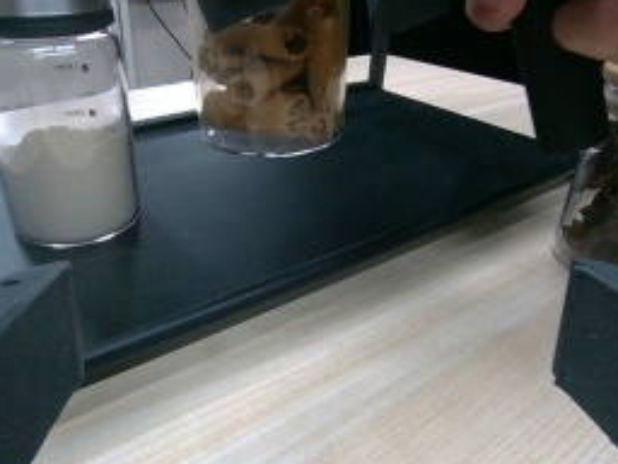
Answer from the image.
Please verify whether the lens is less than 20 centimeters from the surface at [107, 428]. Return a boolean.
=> True
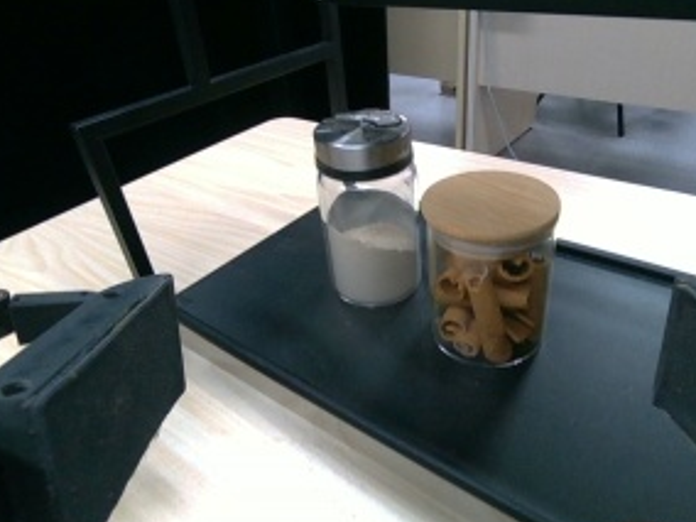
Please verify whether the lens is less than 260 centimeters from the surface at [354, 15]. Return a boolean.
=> True
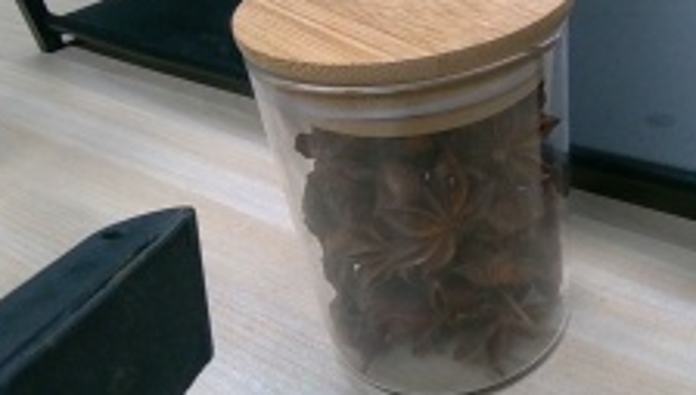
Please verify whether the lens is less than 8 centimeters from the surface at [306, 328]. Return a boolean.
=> False
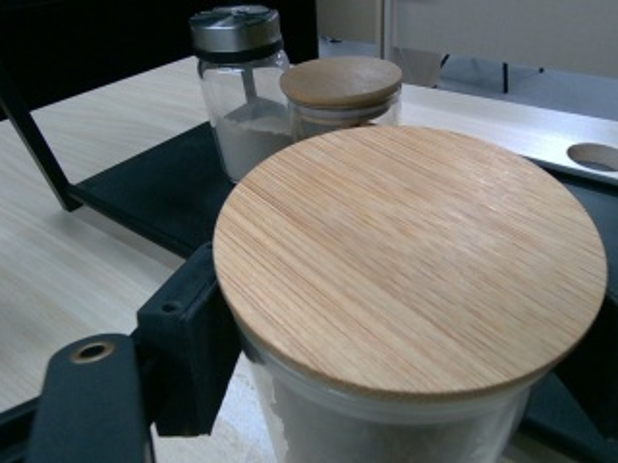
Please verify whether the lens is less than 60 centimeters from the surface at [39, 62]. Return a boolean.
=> False
